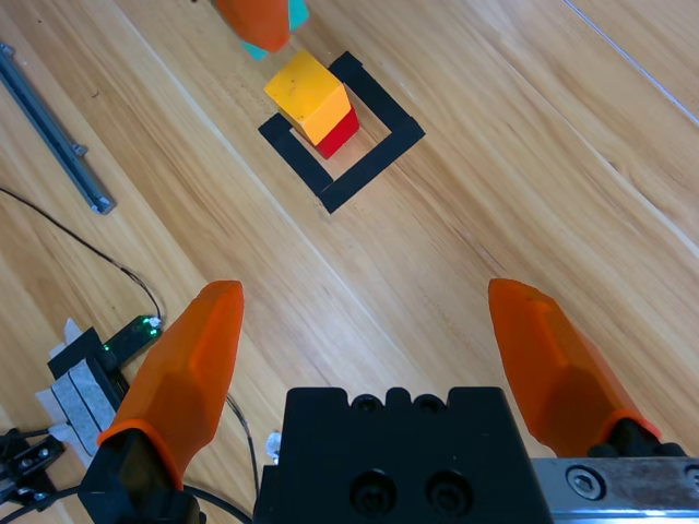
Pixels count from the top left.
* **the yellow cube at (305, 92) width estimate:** 0.052 m
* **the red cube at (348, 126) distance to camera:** 0.338 m
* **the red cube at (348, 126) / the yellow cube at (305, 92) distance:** 0.060 m
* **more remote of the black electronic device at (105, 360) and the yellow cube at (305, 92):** the black electronic device
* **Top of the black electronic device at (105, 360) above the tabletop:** 0.019 m
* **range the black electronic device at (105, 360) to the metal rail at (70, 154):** 0.189 m
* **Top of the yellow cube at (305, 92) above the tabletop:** 0.080 m
